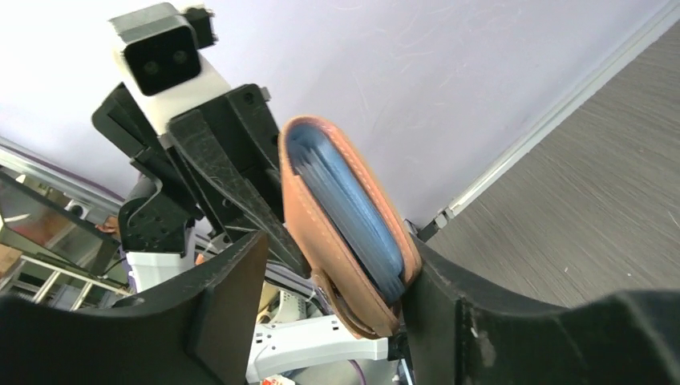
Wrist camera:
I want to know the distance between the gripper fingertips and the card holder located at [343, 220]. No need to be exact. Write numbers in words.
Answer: Thirty-two millimetres
